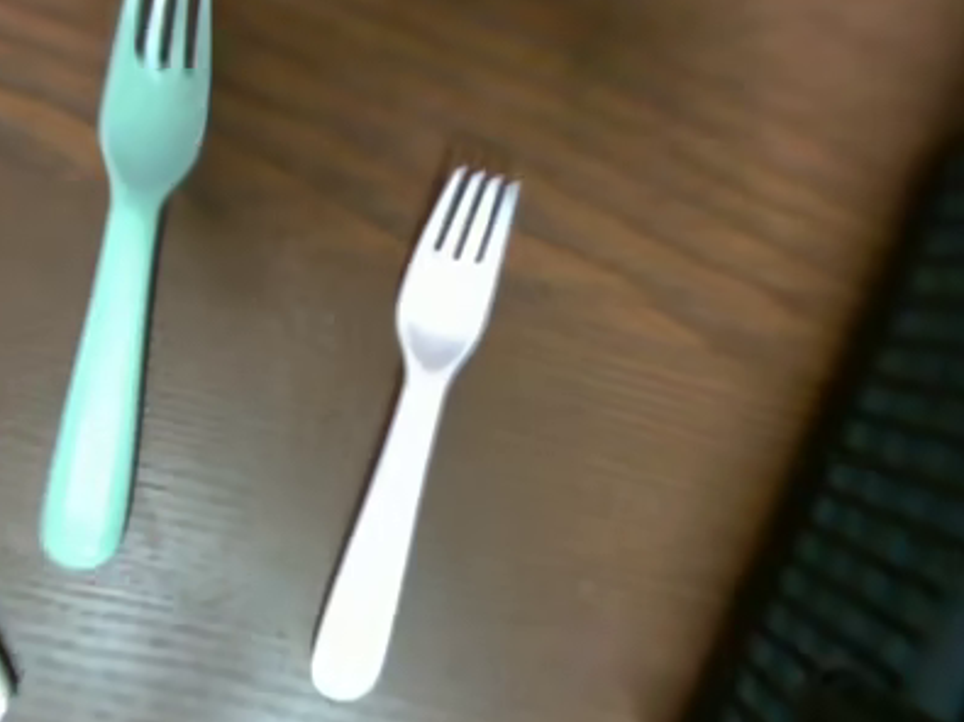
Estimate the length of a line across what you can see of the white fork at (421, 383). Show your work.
Real size ≈ 16.8 cm
Edge pixels: (331, 699), (485, 162)
Size in pixels = √((485 - 331)² + (699 - 162)²) = 559 px
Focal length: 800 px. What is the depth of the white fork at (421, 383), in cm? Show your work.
Depth = focal length × real size / size in pixels = 800 × 16.8 / 559 = 24.0 cm
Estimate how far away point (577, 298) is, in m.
0.237
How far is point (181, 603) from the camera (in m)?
0.236
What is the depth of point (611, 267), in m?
0.237
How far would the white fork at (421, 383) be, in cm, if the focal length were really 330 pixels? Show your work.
Depth = focal length × real size / size in pixels = 330 × 16.8 / 559 = 9.9 cm
